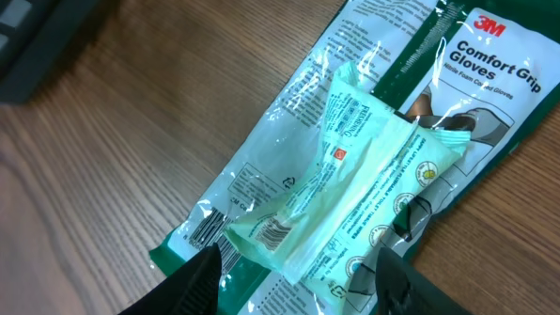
Q: please estimate depth for the pale green wipes packet at (305, 235)
A: 15.7 cm.
Q: For this frame, decide whether the end effector is aligned with the pale green wipes packet at (305, 235) to within 2 cm. True or false?
A: False.
